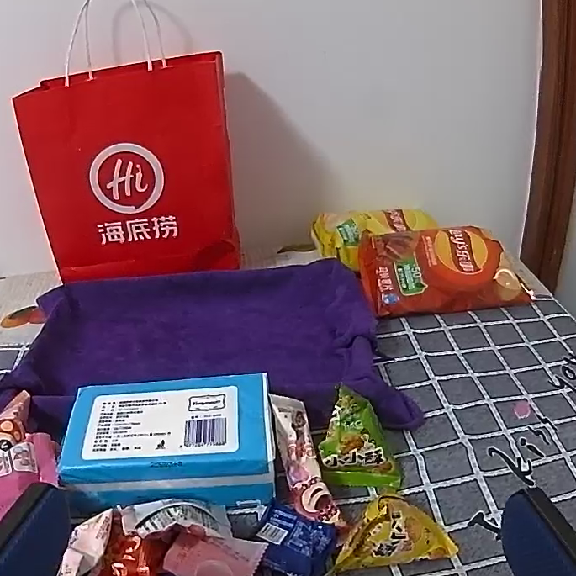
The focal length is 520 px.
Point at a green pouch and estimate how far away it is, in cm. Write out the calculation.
Position in the image: (356, 451)
Edge pixels: (321, 460), (383, 433)
Span in pixels = √((383 - 321)² + (460 - 433)²) = 68 px
Real span ≈ 5.0 cm
Distance = focal length × real span / span in pixels = 520 × 5.0 / 68 = 38.2 cm
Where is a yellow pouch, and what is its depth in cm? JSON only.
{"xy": [394, 536], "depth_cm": 30.1}
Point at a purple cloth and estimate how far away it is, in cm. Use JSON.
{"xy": [192, 330], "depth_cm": 55.1}
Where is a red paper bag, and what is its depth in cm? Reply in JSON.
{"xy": [129, 174], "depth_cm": 52.5}
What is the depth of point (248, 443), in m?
0.350
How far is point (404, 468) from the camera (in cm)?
39.3
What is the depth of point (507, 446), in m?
0.397
